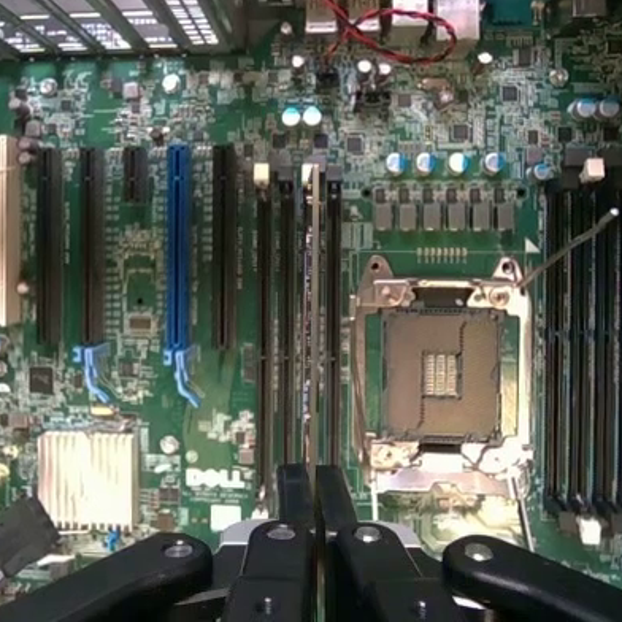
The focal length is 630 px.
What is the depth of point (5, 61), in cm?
29.5
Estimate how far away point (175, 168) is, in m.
0.277
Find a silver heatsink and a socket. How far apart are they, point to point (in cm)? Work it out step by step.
Silver heatsink: pixel (88, 473), depth ≈ 28.1 cm
Socket: pixel (440, 373), depth ≈ 27.4 cm
Gap across the image ≈ 16.4 cm
Depth gap = 28.1 - 27.4 = 0.7 cm
Total distance = √(gap across the image² + depth gap²) = √(16.4² + 0.7²) = 16.4 cm
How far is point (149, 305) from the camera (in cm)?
28.8
